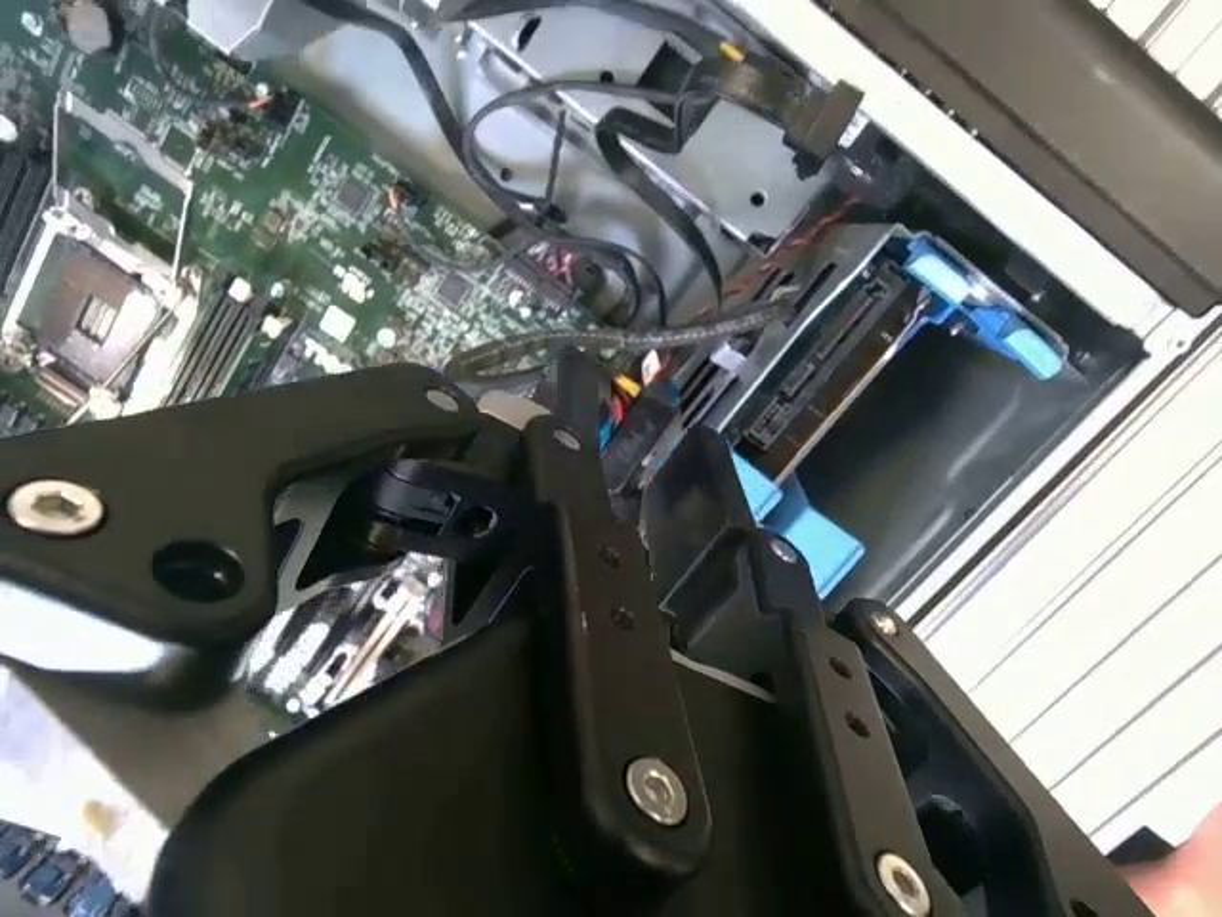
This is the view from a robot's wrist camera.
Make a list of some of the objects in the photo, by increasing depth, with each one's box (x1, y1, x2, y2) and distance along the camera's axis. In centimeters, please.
1. black cable: [407, 227, 523, 273], 33.6 cm
2. green motherboard: [0, 0, 588, 432], 34.1 cm

